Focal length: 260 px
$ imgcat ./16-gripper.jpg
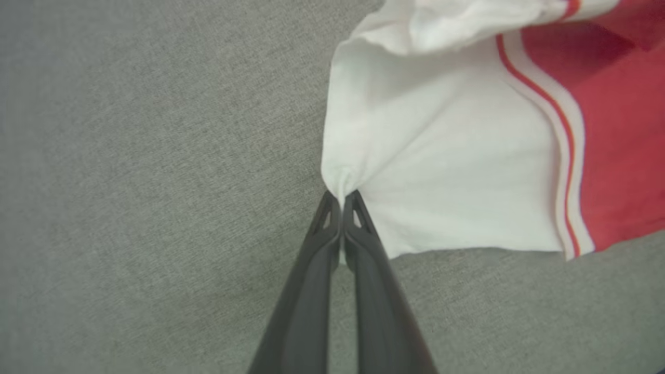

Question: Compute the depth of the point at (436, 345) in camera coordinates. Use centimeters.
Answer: approximately 12.8 cm

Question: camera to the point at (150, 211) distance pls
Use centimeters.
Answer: approximately 13.5 cm

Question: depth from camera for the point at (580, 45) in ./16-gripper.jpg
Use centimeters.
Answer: approximately 11.7 cm

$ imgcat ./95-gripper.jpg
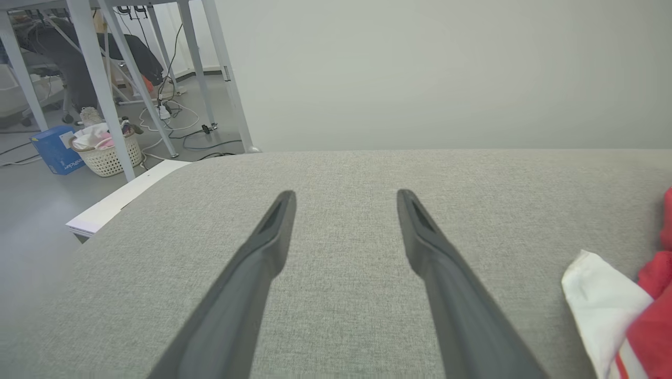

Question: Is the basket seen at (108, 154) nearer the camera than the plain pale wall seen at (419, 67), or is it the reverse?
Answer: the plain pale wall

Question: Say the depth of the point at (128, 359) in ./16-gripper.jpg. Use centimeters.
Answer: approximately 13.6 cm

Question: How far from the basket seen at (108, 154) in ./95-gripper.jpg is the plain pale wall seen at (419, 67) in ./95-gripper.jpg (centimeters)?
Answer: approximately 127.4 cm

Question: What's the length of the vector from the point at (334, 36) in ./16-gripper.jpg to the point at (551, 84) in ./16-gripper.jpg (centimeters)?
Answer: approximately 11.0 cm

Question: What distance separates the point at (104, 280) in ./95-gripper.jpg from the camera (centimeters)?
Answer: approximately 23.0 cm

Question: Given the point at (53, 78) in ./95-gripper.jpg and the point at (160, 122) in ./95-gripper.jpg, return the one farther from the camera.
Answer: the point at (53, 78) in ./95-gripper.jpg

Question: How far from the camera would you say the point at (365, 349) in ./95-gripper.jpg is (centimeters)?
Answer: approximately 16.5 cm

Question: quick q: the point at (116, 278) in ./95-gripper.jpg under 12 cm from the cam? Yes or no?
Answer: no

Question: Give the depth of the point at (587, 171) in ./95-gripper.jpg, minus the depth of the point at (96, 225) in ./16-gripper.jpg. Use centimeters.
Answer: 17.5 cm

